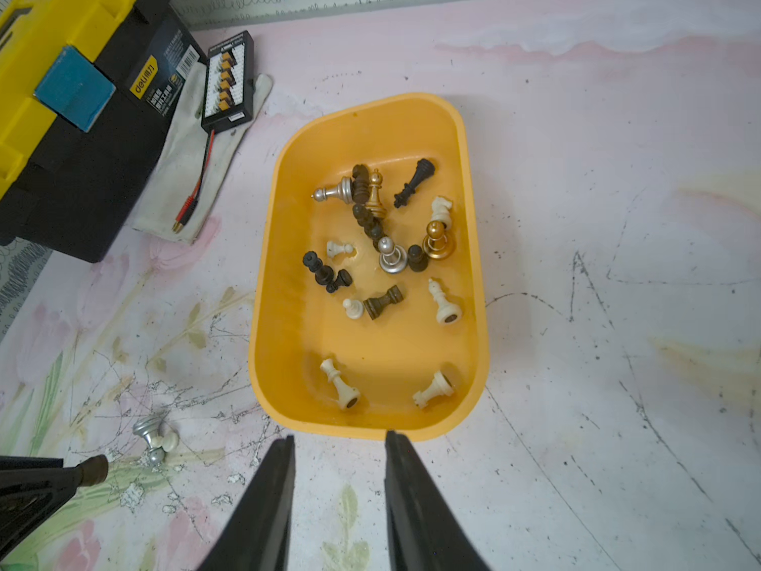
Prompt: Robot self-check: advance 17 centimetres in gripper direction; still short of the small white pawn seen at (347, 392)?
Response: No.

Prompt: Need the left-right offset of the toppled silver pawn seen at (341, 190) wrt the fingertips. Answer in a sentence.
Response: Seen from the wrist camera, the toppled silver pawn seen at (341, 190) is offset from the fingertips by 0.4 centimetres right.

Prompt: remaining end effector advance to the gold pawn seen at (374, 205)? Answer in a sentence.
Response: The forward offset of the gold pawn seen at (374, 205) from the gripper's fingertips along the gripper's pointing direction is 23.1 centimetres.

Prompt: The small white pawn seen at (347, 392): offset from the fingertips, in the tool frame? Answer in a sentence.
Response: Measured from the fingertips in gripper coordinates, the small white pawn seen at (347, 392) lies 0.9 centimetres right, 11.5 centimetres down and 13.0 centimetres forward.

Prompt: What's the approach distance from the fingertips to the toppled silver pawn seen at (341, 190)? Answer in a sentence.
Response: To be level with the toppled silver pawn seen at (341, 190), the gripper must still advance 25.7 centimetres.

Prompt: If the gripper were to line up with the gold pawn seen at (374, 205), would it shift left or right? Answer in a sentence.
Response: The gold pawn seen at (374, 205) lies to the gripper's right.

